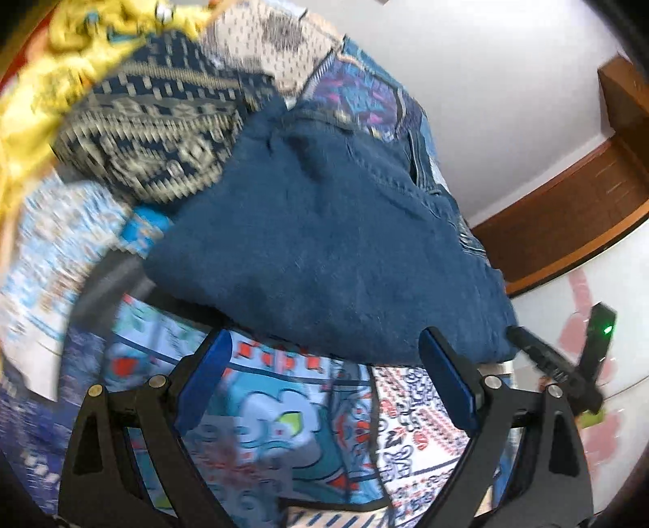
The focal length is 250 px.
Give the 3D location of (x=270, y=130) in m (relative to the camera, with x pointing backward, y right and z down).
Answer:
(-0.192, -0.048, -0.115)

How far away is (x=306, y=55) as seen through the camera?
1.194 ft

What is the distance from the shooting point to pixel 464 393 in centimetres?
6.3

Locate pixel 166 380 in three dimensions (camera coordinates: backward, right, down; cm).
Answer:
(-6.3, -5.3, 3.9)

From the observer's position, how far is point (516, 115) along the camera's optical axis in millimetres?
1097

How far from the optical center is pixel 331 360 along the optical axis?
0.150m

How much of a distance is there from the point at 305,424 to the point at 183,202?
0.169m

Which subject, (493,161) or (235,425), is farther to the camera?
(493,161)

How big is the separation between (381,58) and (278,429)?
1516mm

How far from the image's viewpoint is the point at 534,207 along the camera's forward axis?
1.508 m

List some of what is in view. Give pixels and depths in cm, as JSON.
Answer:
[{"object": "navy-and-beige patterned textile", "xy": [154, 134], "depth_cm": 14.8}]

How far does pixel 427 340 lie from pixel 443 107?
164.6cm

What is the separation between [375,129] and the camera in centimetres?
38.2

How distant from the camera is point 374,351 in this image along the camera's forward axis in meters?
0.150

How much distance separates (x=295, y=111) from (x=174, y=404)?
24.3 centimetres

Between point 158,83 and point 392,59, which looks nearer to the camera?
point 158,83

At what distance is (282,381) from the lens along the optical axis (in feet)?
0.419

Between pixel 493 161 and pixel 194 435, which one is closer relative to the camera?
pixel 194 435
